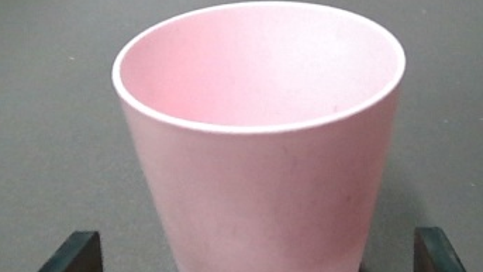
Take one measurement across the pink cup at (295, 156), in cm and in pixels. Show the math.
Real span ≈ 6.4 cm
Edges: (155, 203), (392, 124)
Span in pixels = √((392 − 155)² + (203 − 124)²) = 250 px
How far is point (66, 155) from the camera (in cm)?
24.1
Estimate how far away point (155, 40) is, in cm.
16.0
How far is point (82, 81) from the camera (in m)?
0.302
